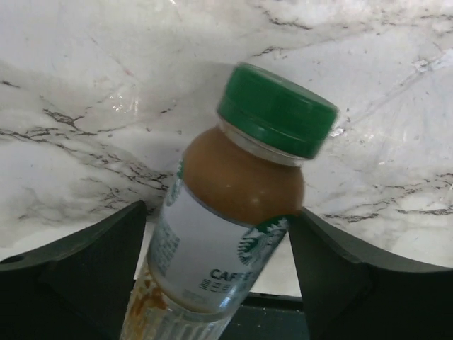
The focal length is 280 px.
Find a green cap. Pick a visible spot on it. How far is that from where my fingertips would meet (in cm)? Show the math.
Where the fingertips would meet: at (216, 208), depth ≈ 14.9 cm
Green cap: at (280, 113), depth ≈ 8.9 cm
Ahead = object depth - fingertip depth = 8.9 - 14.9 = -6.0 cm
Right of the fingertips ≈ 2.3 cm
Down from the fingertips ≈ -3.8 cm
Distance = sqrt(ahead^2 + right^2 + down^2) = sqrt((-6.0)^2 + 2.3^2 + (-3.8)^2) = 7.5 cm
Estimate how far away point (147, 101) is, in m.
0.127
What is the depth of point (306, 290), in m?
0.111
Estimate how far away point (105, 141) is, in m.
0.136
